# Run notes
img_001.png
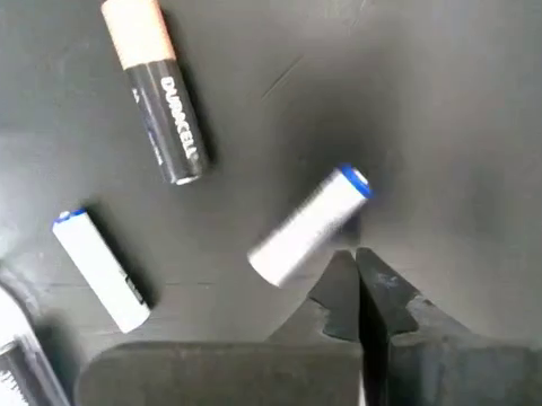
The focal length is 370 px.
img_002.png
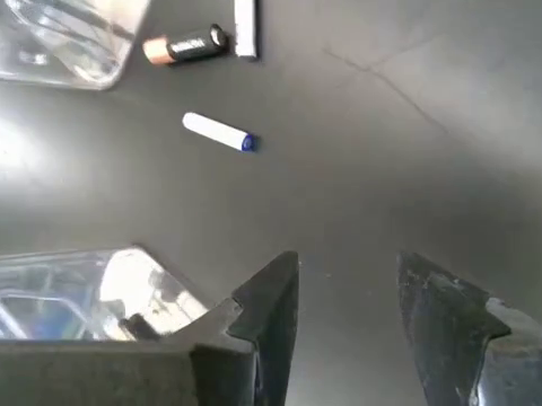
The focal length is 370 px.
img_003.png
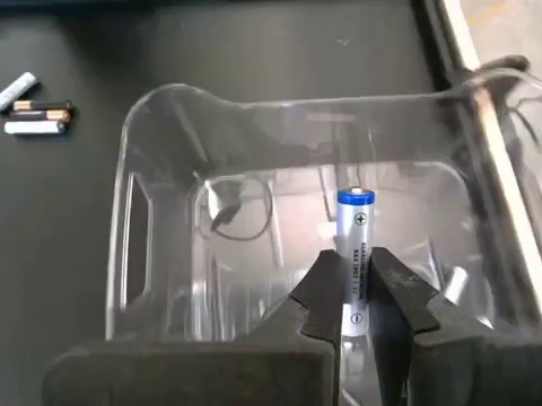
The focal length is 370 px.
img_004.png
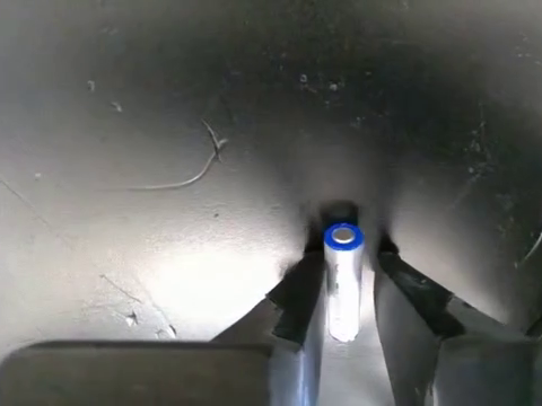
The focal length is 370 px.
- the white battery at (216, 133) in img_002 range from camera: 209 millimetres
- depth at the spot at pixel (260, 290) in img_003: 279 millimetres
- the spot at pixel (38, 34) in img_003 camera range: 373 millimetres
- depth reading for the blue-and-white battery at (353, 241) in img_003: 99 millimetres
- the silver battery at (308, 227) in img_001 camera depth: 115 millimetres
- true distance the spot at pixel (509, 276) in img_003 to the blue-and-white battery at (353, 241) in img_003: 231 millimetres
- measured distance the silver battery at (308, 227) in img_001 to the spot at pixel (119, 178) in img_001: 62 millimetres
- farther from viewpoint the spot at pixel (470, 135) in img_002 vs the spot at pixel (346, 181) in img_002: the spot at pixel (346, 181) in img_002
